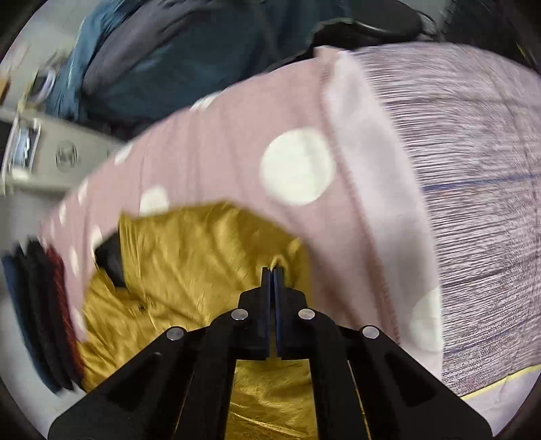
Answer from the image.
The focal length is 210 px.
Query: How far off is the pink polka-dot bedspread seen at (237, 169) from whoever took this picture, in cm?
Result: 18.9cm
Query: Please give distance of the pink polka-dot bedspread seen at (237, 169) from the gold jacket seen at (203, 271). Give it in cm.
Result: 9.7cm
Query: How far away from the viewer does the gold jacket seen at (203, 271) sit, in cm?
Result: 15.7cm
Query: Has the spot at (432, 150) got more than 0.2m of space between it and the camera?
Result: no
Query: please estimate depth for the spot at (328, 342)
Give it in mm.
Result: 59mm
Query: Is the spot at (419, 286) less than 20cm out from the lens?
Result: yes
